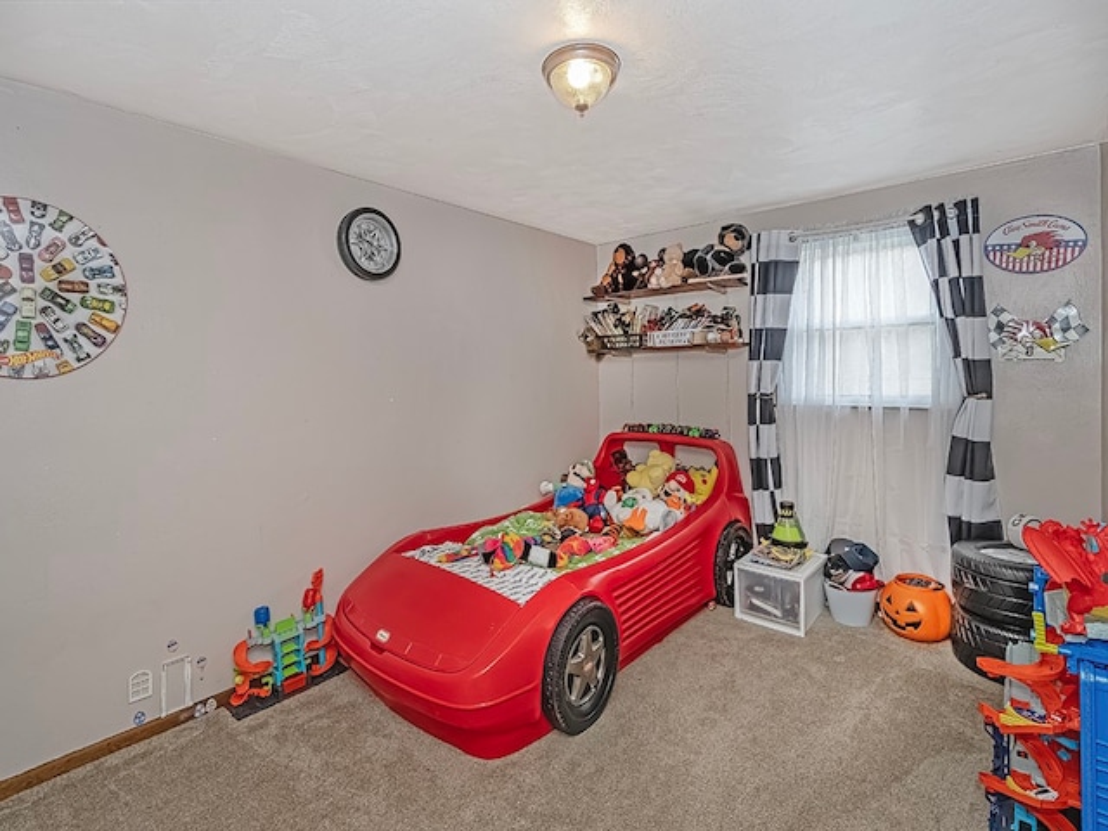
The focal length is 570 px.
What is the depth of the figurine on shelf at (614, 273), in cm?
392.7
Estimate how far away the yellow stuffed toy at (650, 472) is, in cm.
359.8
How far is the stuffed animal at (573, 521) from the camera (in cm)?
312.9
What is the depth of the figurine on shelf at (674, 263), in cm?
368.6
